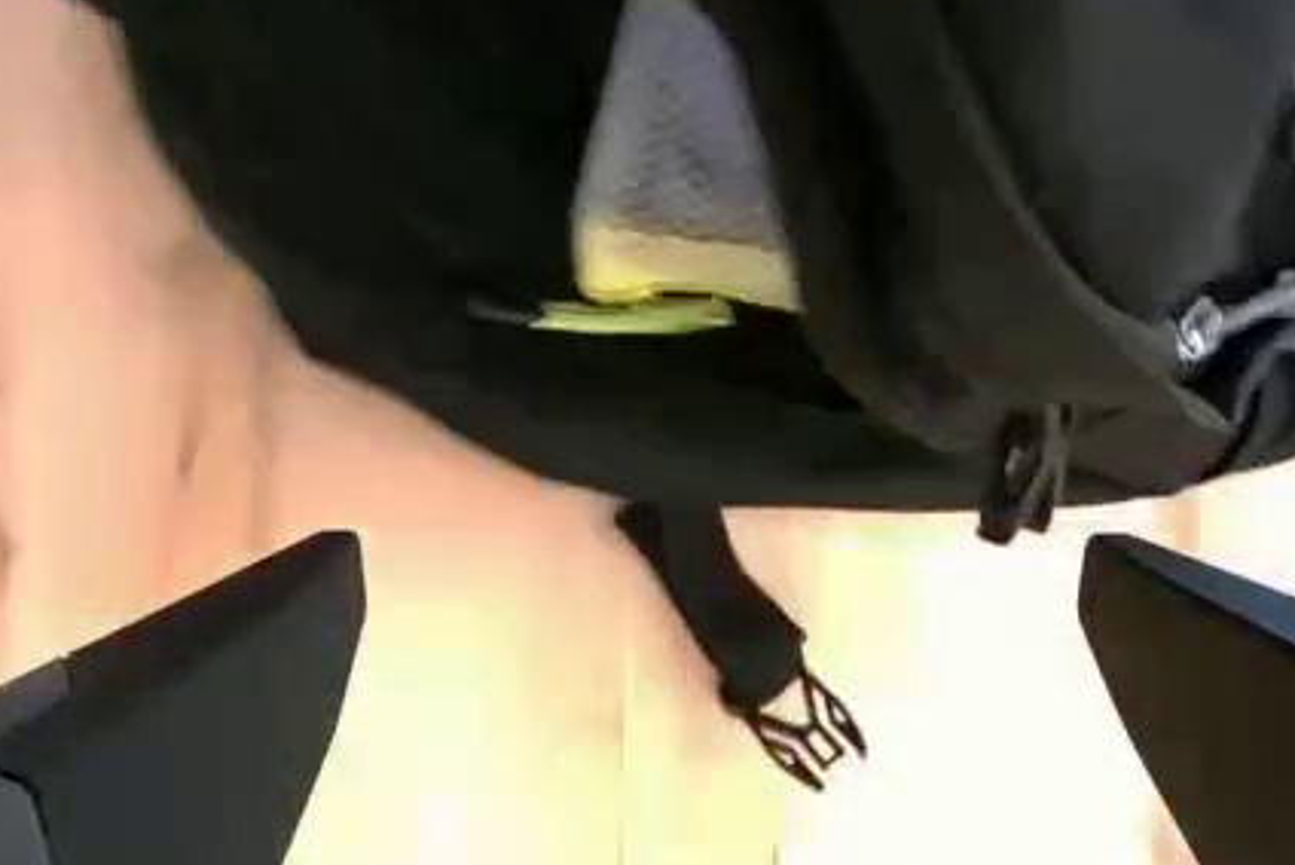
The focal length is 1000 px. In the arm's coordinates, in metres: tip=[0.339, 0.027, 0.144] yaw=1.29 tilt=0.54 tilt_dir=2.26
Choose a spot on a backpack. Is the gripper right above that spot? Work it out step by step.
Backpack: at (1195, 114)
Spot straight below the gripper: (512, 538)
Error right in the image ≈ 0.062 m
Error up in the image ≈ 0.062 m
Image right, in the arm's axes = (cos(yaw), sin(yaw)) = (cos(1.29), sin(1.29)) = (0.277, 0.961)
Image up, in the arm's axes = (-sin(yaw), cos(yaw)) = (-0.961, 0.277)
Move = error right × image right + error up × image up = 0.062 × (0.277, 0.961) + 0.062 × (-0.961, 0.277) = (-0.042, 0.077) m
New position = tip + move = (0.339, 0.027) + (-0.042, 0.077) = (0.297, 0.104) m
Distance to move = √((-0.042)² + 0.077²) = 0.088 m
Lined up (within 0.02 m)? 0.088 ≥ 0.02, so no
